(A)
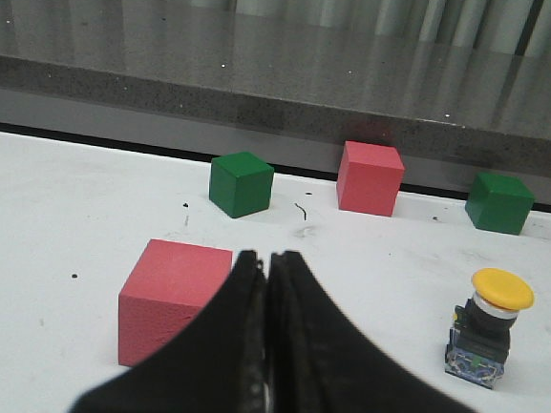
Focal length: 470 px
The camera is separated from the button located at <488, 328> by 12 inches.
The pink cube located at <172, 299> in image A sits 11 inches from the camera.
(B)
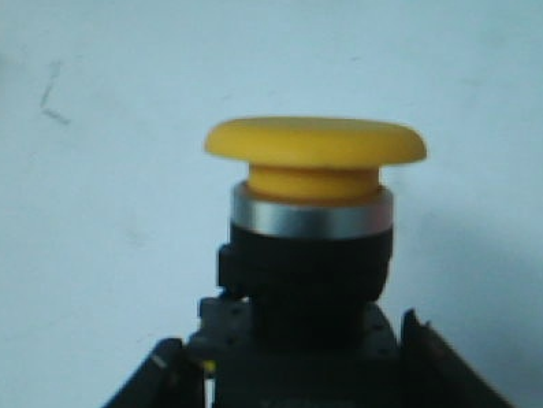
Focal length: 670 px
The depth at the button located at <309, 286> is 4 inches.
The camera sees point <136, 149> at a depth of 13 inches.
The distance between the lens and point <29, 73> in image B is 14 inches.
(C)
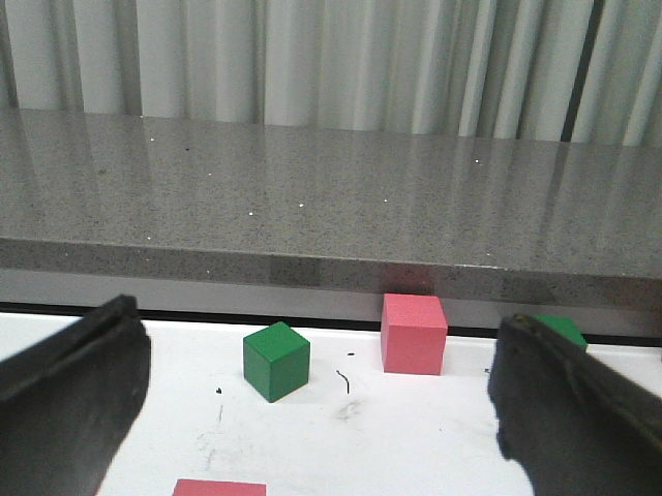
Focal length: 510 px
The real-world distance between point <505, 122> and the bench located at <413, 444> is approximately 34 inches.
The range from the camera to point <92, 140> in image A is 23 inches.
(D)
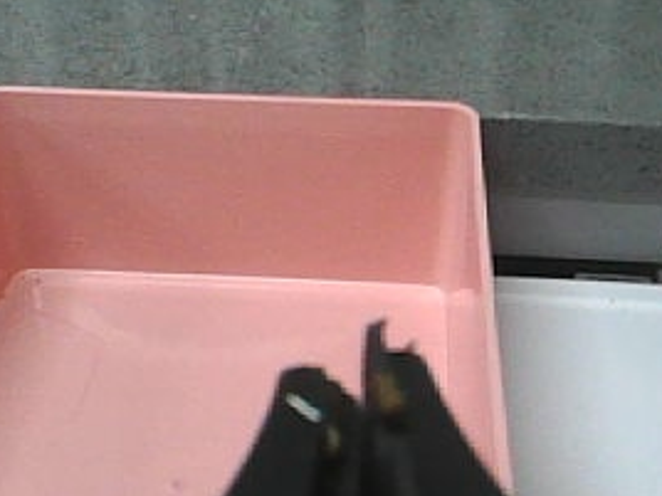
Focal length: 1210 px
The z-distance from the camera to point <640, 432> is 21 inches.
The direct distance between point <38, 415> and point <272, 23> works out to 10 inches.
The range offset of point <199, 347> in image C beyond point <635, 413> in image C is 19 inches.
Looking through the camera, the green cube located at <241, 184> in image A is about 18 inches away.
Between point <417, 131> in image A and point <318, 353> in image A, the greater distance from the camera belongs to point <417, 131> in image A.
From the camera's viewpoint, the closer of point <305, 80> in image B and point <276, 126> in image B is point <276, 126> in image B.
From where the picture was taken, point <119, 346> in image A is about 12 inches away.
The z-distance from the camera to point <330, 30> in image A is 42 inches.
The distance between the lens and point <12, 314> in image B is 14 inches.
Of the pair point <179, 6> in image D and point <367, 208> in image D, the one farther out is point <179, 6> in image D.
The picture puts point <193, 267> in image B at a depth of 13 inches.
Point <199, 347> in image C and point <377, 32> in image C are 31 inches apart.
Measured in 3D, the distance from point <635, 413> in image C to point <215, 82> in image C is 45 inches.
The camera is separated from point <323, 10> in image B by 13 inches.
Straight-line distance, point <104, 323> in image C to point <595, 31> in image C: 48 inches.
